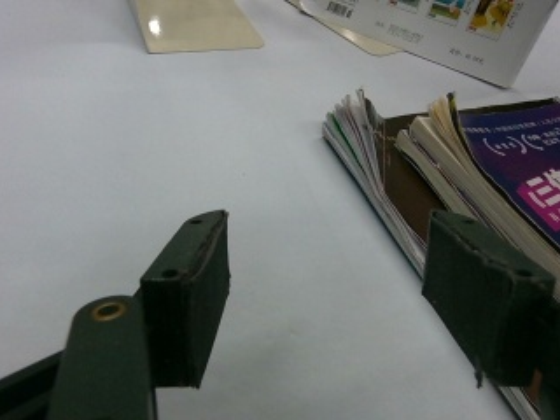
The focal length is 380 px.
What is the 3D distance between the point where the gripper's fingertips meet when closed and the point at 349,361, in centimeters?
5.0

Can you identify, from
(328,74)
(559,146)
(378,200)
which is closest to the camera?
(378,200)

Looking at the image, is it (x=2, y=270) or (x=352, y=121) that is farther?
(x=352, y=121)

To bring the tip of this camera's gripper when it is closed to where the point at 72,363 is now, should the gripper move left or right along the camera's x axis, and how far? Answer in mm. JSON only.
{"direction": "left", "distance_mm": 45}

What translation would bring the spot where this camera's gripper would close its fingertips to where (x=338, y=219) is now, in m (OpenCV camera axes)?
(0.013, -0.003, 0.063)

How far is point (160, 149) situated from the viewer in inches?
7.52

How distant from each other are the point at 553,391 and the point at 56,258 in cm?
15.3

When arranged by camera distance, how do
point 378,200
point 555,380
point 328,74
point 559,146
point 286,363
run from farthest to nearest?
point 328,74, point 559,146, point 378,200, point 286,363, point 555,380

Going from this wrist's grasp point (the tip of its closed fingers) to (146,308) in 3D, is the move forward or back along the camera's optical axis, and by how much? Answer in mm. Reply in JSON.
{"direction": "back", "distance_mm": 44}

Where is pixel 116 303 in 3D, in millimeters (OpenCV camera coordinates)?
(-29, 17, 69)

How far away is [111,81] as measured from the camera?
8.86 inches

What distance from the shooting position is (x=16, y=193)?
0.160m

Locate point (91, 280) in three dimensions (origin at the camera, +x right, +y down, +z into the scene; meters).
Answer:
(-0.067, 0.025, 0.139)

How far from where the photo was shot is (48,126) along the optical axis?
19.1 centimetres

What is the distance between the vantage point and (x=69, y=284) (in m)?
0.137

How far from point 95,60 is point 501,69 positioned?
286mm

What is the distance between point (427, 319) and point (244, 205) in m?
0.091

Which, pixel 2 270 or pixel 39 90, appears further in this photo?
pixel 39 90

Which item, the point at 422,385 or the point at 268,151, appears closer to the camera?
the point at 422,385

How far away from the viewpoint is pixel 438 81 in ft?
0.927

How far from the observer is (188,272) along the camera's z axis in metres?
0.072

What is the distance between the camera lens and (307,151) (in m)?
0.207

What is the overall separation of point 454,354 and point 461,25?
254 mm

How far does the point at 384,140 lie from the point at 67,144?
16.0 cm

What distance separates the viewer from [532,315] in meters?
0.067

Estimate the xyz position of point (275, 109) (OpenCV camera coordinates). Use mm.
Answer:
(-2, -60, 228)

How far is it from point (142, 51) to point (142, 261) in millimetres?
169
